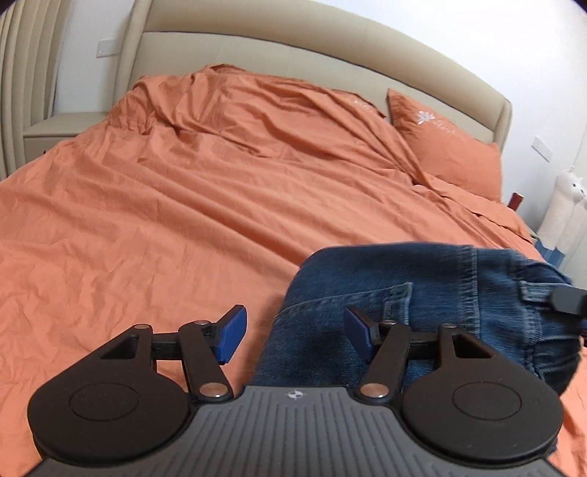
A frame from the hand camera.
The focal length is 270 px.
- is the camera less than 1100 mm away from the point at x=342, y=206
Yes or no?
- Yes
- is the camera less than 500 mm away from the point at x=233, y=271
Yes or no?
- Yes
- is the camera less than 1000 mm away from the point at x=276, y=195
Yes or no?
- Yes
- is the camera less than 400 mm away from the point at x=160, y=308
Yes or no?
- Yes
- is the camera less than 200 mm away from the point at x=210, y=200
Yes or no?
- No
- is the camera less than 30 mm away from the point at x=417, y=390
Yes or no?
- No
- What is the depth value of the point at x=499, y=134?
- ~1116 mm
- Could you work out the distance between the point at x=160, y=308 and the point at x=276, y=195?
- ~284 mm
